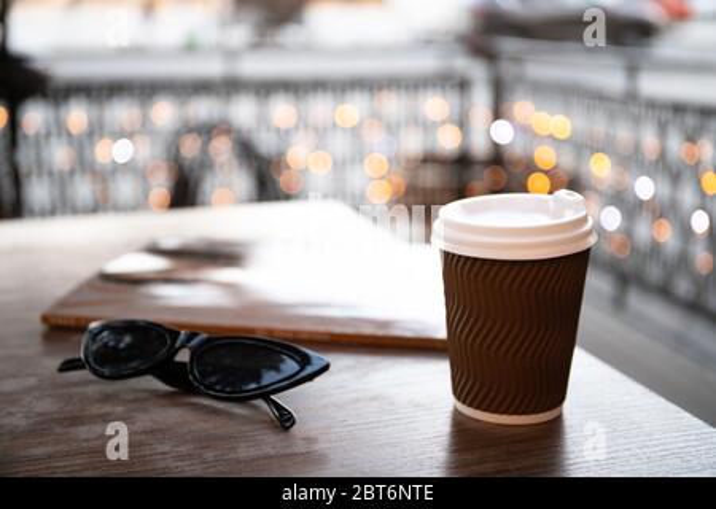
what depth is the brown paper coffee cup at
About 28.3 inches.
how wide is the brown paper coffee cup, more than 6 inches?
No.
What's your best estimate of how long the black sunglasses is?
About 5.3 inches.
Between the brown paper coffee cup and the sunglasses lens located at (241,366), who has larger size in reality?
The brown paper coffee cup.
